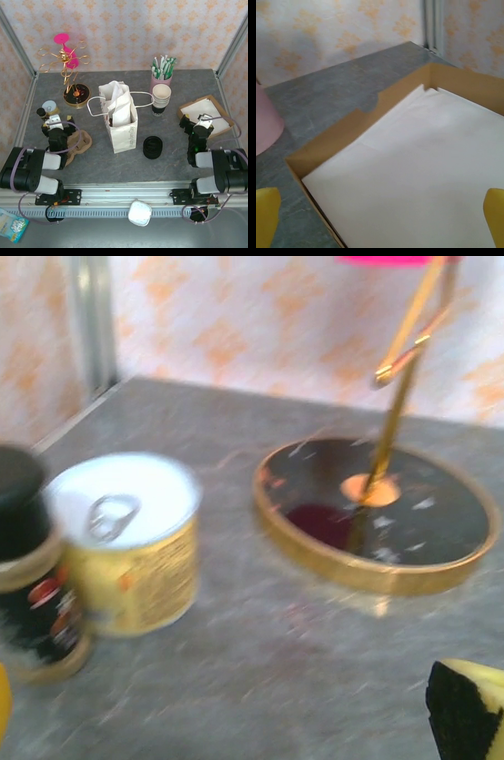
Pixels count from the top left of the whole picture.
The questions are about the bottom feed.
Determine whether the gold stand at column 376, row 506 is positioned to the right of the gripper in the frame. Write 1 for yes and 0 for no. 1
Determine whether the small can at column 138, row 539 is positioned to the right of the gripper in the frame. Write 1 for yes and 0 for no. 0
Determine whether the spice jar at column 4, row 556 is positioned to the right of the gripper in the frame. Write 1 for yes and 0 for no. 0
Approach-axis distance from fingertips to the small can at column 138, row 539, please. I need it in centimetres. 9.7 cm.
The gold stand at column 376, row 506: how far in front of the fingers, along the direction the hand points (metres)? 0.189 m.
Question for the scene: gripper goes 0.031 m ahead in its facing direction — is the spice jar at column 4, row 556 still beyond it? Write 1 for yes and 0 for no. 1
